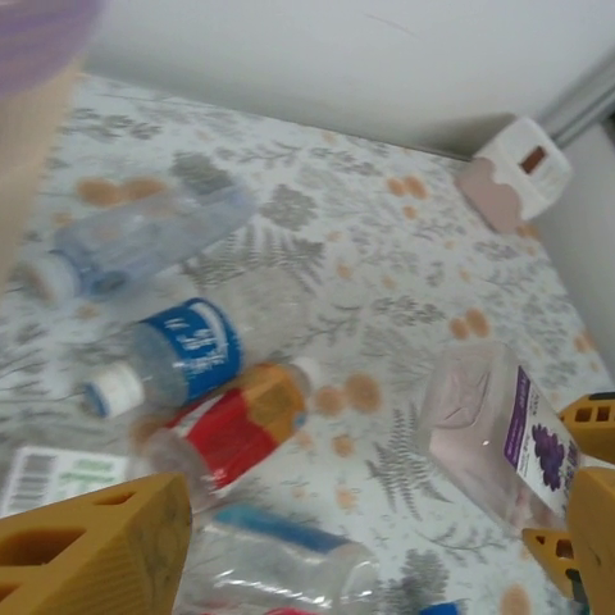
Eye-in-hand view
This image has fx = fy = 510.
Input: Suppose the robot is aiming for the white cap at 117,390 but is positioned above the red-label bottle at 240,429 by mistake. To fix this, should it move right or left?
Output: left
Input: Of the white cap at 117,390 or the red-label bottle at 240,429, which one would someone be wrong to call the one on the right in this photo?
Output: the white cap
